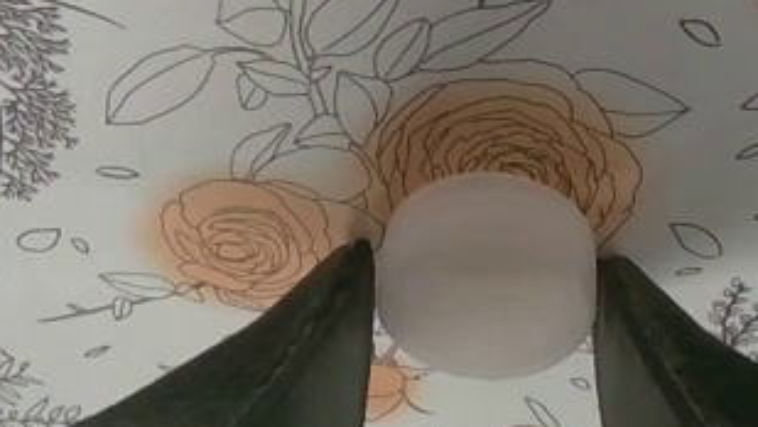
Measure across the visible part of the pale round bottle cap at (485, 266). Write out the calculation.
Physical span ~ 2.9 cm
Opposite edges: (485, 175), (485, 376)
Apparent span = 376 - 175 = 201 px
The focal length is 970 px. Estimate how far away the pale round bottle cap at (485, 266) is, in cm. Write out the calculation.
Depth = focal length * physical span / apparent span = 970 * 2.9 / 201 = 14.0 cm
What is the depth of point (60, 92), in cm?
13.2
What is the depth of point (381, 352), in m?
0.165
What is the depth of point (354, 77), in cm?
12.7
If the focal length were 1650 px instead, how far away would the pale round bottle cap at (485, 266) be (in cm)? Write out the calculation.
Depth = focal length * physical span / apparent span = 1650 * 2.9 / 201 = 23.8 cm
